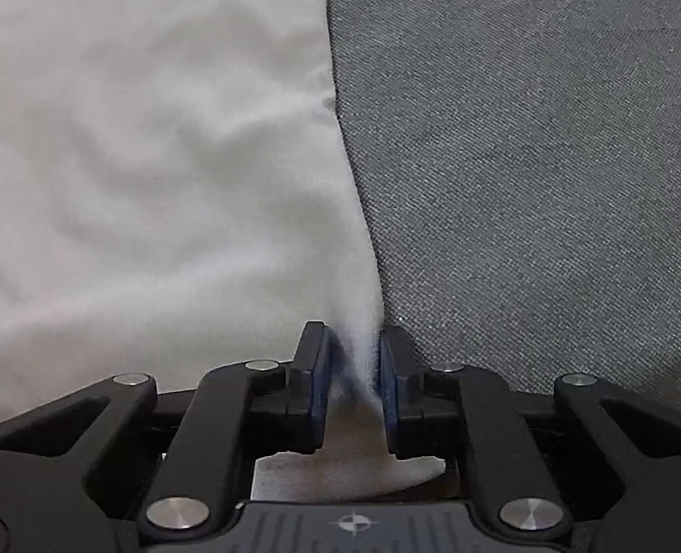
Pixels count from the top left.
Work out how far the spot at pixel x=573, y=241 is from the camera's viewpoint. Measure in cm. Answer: 17.4 cm
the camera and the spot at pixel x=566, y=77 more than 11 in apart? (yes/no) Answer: no
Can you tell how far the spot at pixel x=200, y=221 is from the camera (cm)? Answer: 18.8 cm
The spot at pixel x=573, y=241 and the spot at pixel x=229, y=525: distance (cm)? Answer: 14.5 cm
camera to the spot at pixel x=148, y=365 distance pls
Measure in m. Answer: 0.179 m
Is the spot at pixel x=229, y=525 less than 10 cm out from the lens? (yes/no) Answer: yes
